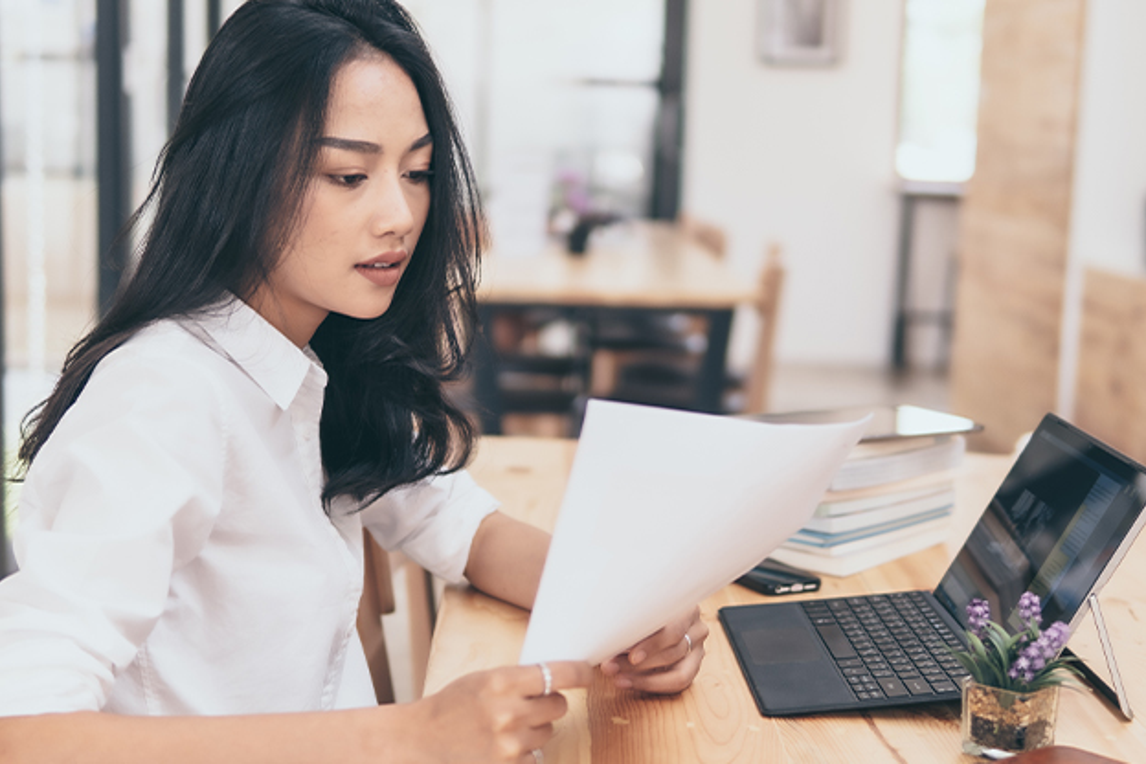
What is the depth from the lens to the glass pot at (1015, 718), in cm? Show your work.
Opposite edges: (961, 715), (1057, 715)
Physical span parallel to the image plane ≈ 6.4 cm
Span in pixels = 1057 − 961 = 96 px
Focal length ≈ 1190 px
Depth = focal length × physical span ÷ span in pixels = 1190 × 6.4 ÷ 96 = 79.3 cm
